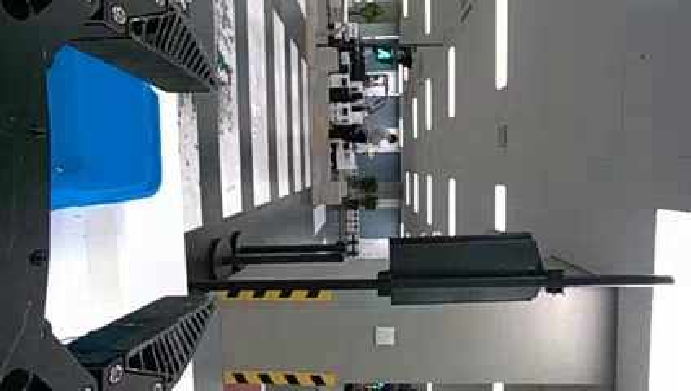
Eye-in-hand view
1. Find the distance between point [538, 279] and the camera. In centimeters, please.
157.2 centimeters
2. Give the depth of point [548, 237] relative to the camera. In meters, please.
3.166 meters
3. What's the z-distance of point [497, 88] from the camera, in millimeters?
4292 millimeters
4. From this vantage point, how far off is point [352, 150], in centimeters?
935.4 centimeters
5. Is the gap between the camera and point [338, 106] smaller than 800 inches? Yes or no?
Yes
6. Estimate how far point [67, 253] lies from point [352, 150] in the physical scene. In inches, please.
357.6 inches
